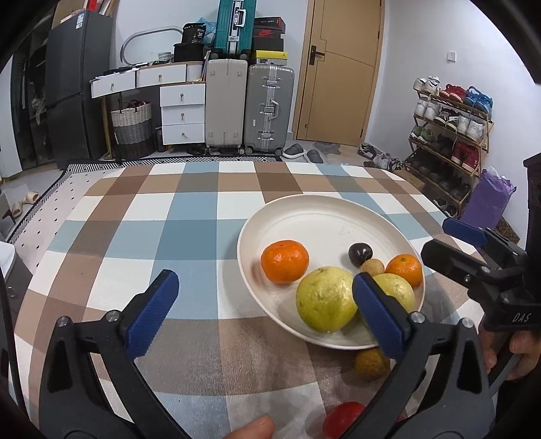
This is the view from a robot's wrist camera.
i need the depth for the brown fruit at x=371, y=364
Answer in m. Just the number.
0.101
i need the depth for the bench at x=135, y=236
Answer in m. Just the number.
0.207
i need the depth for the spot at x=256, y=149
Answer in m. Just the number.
1.574
